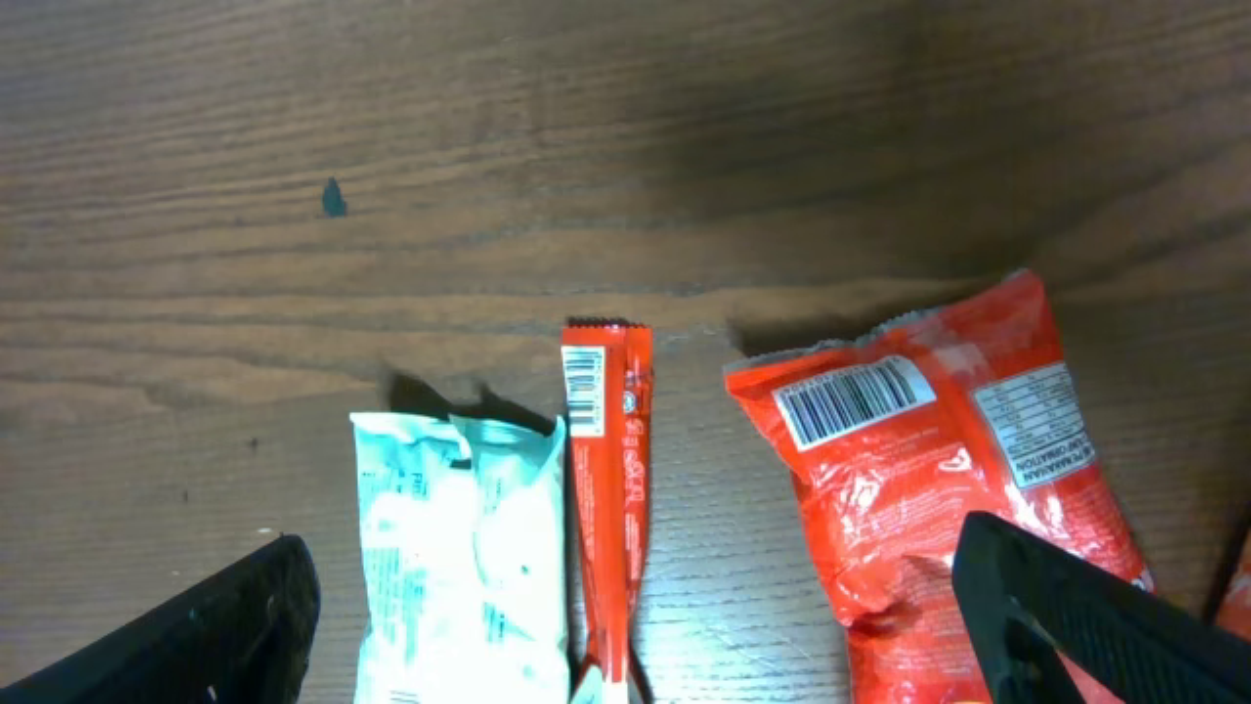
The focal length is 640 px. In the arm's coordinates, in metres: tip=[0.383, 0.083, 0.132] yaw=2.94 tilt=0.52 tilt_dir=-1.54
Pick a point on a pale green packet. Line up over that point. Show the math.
Pale green packet: at (458, 476)
Going straight down, the gripper lands at: (671, 473)
Gap right in the image ≈ -0.072 m
Gap up in the image ≈ 0.000 m
Image right, in the arm's axes = (cos(yaw), sin(yaw)) = (cos(2.94), sin(2.94)) = (-0.980, 0.200)
Image up, in the arm's axes = (-sin(yaw), cos(yaw)) = (-0.200, -0.980)
Move = gap right × image right + gap up × image up = -0.072 × (-0.980, 0.200) + 0.000 × (-0.200, -0.980) = (0.071, -0.014) m
Goal = tip + move = (0.383, 0.083) + (0.071, -0.014) = (0.454, 0.069) m
Distance to move = √(0.071² + (-0.014)²) = 0.072 m
Lined up before moving (within 0.02 m)? 0.072 ≥ 0.02, so no
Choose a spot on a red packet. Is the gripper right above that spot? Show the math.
Red packet: at (606, 349)
Going straight down, the gripper lands at: (671, 473)
Gap right in the image ≈ -0.023 m
Gap up in the image ≈ 0.044 m
Image right, in the arm's axes = (cos(yaw), sin(yaw)) = (cos(2.94), sin(2.94)) = (-0.980, 0.200)
Image up, in the arm's axes = (-sin(yaw), cos(yaw)) = (-0.200, -0.980)
Move = gap right × image right + gap up × image up = -0.023 × (-0.980, 0.200) + 0.044 × (-0.200, -0.980) = (0.014, -0.048) m
Goal = tip + move = (0.383, 0.083) + (0.014, -0.048) = (0.397, 0.035) m
Distance to move = √(0.014² + (-0.048)²) = 0.050 m
Lined up (within 0.02 m)? 0.050 ≥ 0.02, so no
